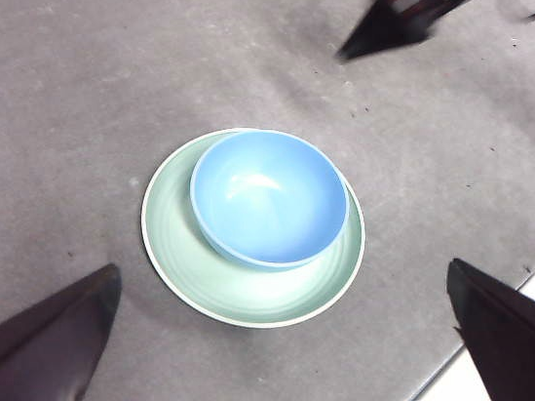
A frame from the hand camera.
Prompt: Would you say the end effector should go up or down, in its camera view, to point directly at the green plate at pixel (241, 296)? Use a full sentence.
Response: To be aimed dead at the green plate, I should move in my camera view down.

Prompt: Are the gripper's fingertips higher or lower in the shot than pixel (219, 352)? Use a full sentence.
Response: The gripper's fingertips are higher in the shot.

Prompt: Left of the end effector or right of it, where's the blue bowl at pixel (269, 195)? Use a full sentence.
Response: For alignment with the blue bowl, the direction of travel is left.

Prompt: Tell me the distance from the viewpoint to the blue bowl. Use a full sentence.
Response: The camera sees the blue bowl at a depth of 0.431m.

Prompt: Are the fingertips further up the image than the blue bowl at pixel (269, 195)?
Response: No.

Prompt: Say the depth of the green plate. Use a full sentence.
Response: Along the camera's viewing axis, the green plate is 0.374m out.

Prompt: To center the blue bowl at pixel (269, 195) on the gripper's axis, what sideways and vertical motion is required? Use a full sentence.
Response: In the gripper's own frame, pointing the fingers straight at the blue bowl at pixel (269, 195) calls for a shift of 0.017m left and 0.106m down.

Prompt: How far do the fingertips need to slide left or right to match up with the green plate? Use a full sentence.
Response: Laterally, the green plate lies away from the gripper tips by 0.039m left.

